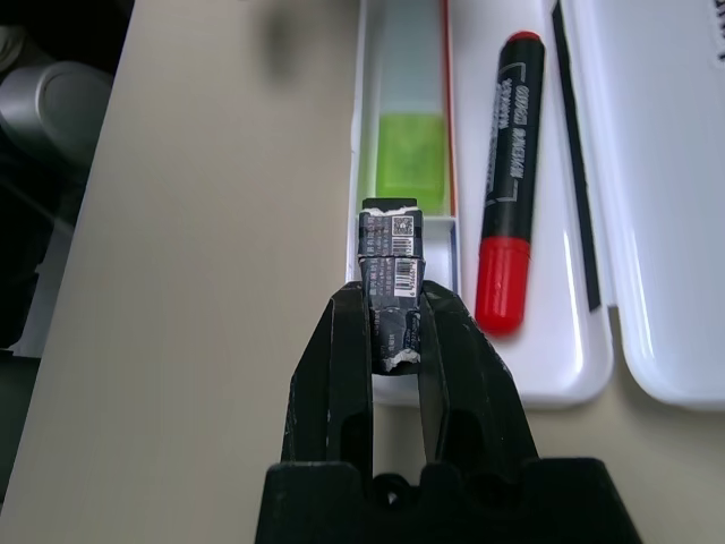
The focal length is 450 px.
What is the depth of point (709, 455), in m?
0.144
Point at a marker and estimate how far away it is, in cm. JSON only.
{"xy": [504, 252], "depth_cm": 15.2}
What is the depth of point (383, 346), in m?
0.110
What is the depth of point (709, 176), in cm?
12.9
